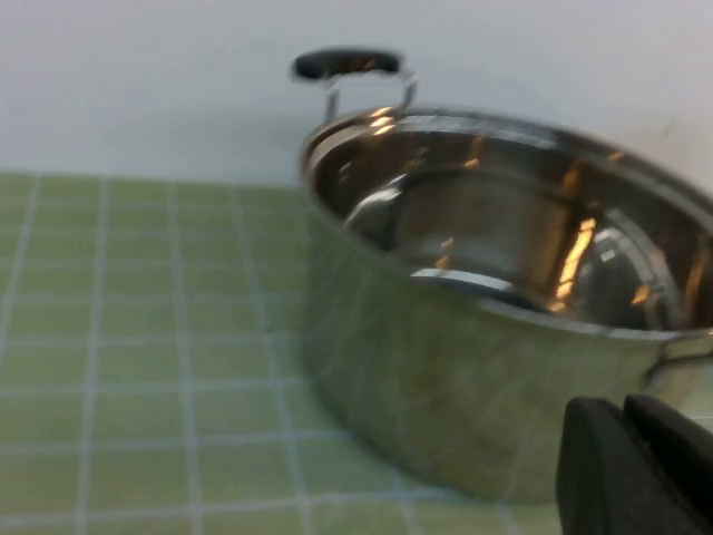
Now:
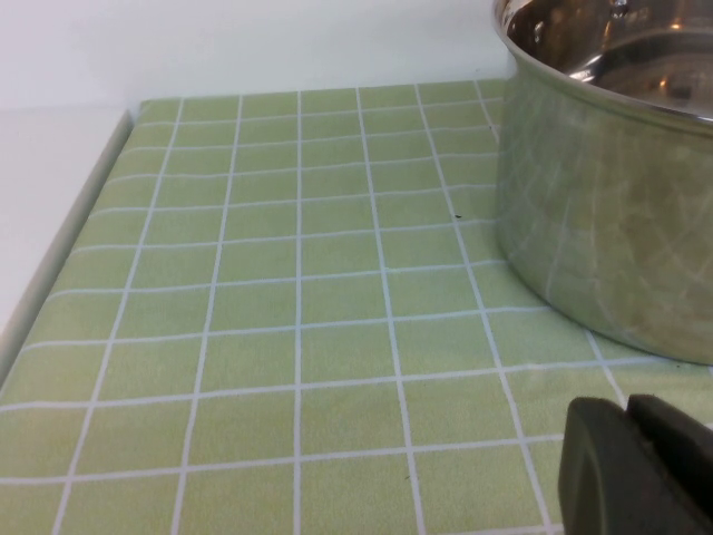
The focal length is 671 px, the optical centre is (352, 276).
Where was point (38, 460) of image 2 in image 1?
out of view
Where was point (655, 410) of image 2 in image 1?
on the gripper
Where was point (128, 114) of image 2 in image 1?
out of view
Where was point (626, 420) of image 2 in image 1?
on the gripper
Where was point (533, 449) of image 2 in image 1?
out of view
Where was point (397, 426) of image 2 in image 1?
out of view
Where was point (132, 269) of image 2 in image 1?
out of view
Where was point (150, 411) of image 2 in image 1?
out of view
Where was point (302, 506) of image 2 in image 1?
out of view
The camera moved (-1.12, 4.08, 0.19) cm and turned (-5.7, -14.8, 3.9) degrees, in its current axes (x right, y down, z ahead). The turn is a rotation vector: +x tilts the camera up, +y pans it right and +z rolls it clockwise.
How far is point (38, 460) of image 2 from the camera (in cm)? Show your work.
In image 1: out of view, so can't triangulate
Depth: about 31.3 cm
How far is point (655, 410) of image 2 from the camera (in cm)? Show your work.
In image 1: it moves with the camera, so can't triangulate
Depth: about 10.4 cm
